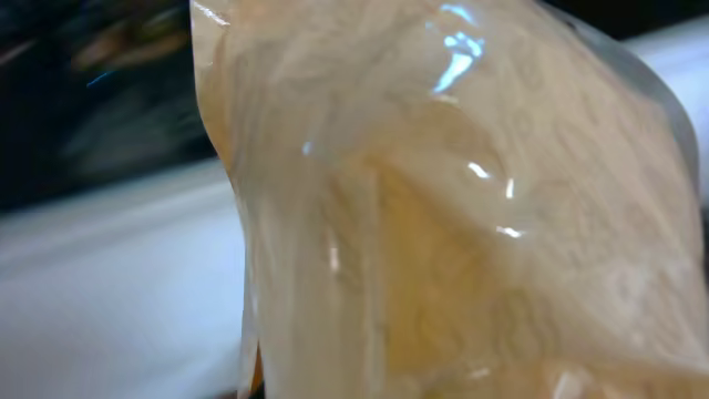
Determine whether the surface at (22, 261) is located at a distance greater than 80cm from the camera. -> No.
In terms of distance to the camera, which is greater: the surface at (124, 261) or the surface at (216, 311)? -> The surface at (216, 311), it's more distant.
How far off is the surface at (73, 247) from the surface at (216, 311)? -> 17.6cm or so.
